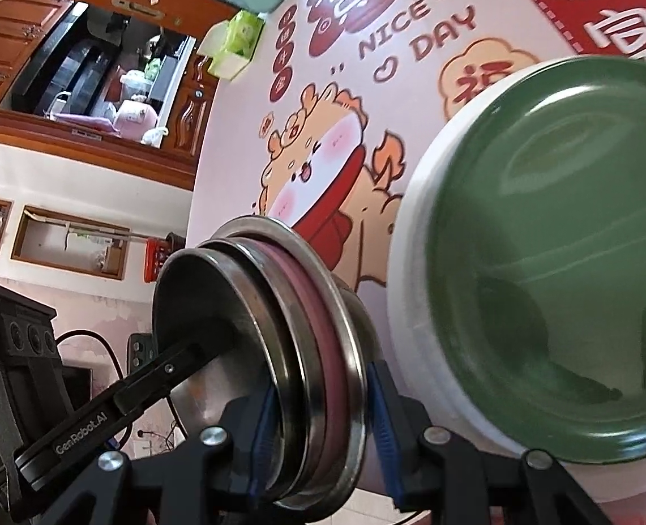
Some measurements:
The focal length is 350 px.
The white-rimmed green round plate at pixel <594, 286> is at a depth of 5.0 in.
Of the surface at <553, 329> and the surface at <473, 178>, the shallower in depth is the surface at <553, 329>.
Measured in 3D, the distance from the surface at <512, 45> to the white-rimmed green round plate at pixel <594, 286> is 6.9 in.
